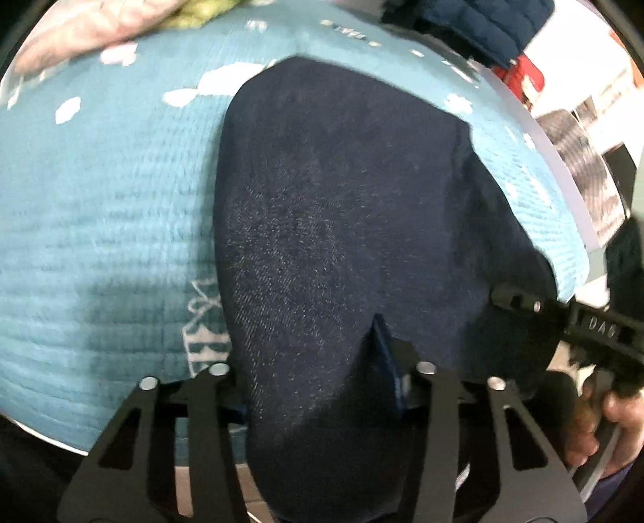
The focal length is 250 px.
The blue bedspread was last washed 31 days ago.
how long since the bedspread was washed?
31 days

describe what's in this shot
A dark navy garment lies on a light blue bedspread with white designs, with black gripper parts in front and a hand at the right edge.

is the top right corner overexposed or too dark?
Overexposed

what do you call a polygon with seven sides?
A seven-sided polygon is called a heptagon.

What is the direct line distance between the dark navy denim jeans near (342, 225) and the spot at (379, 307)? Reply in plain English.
Measured point to point, the dark navy denim jeans near (342, 225) and the spot at (379, 307) are 5.4 centimetres apart.

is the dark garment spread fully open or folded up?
Folded up

